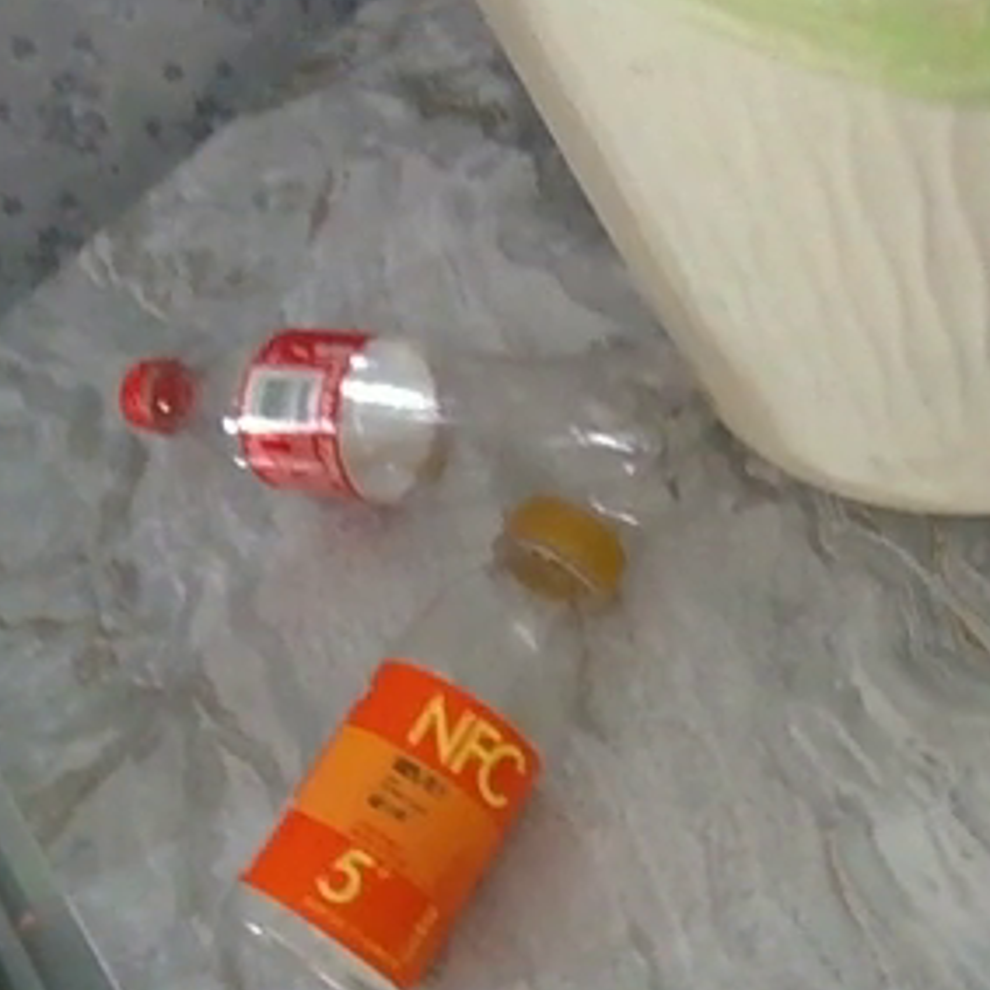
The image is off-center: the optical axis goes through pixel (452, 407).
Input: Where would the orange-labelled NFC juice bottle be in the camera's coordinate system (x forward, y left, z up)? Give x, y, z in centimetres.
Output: (37.2, 1.3, -11.0)
